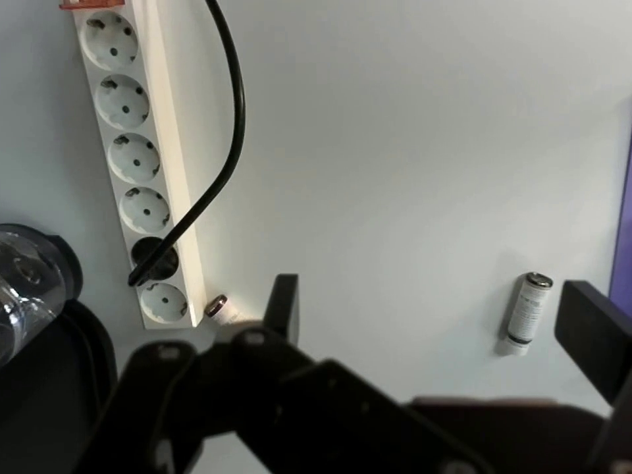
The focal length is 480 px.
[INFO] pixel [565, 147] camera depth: 38.8 cm
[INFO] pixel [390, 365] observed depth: 47.4 cm
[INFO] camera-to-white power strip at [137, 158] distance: 39.3 cm
